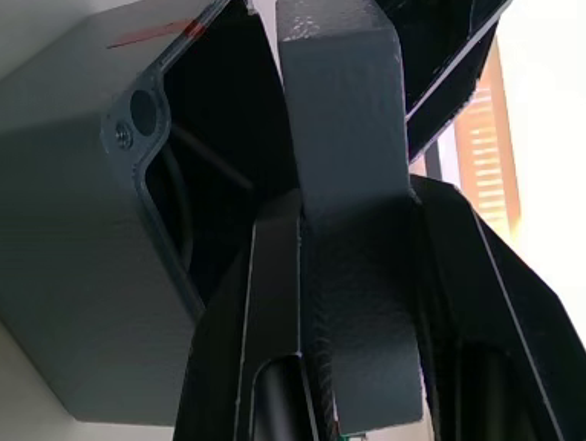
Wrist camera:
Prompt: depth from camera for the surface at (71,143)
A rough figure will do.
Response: The depth is 9 cm.

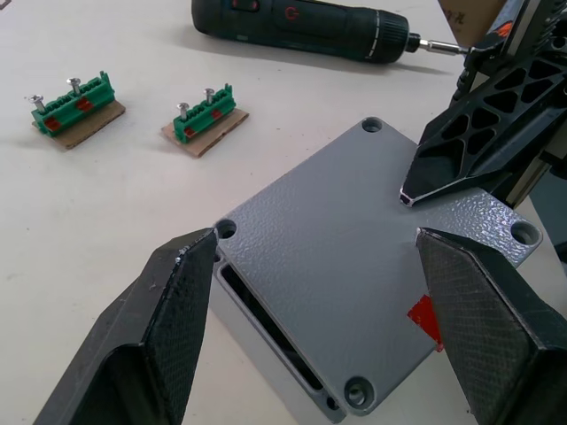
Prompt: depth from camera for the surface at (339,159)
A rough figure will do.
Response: The depth is 13 cm.

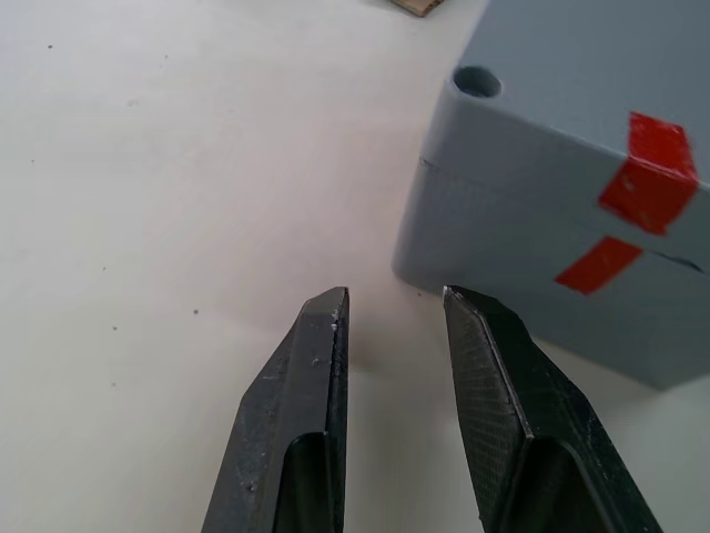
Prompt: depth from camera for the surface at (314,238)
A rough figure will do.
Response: The depth is 12 cm.

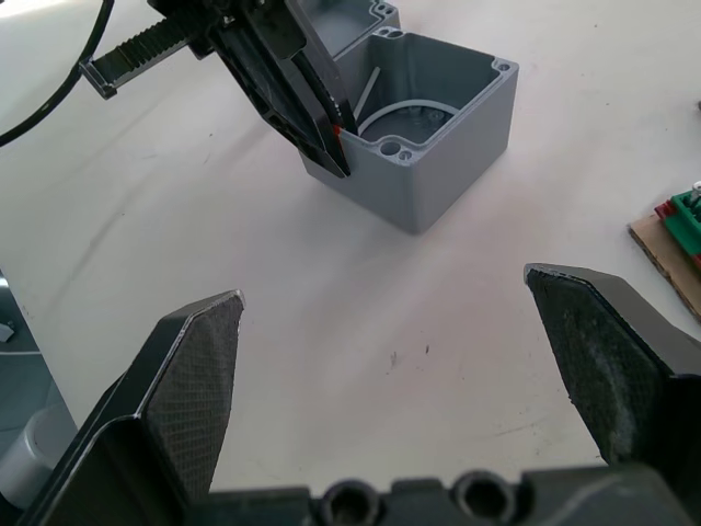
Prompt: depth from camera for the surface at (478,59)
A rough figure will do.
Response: The depth is 18 cm.

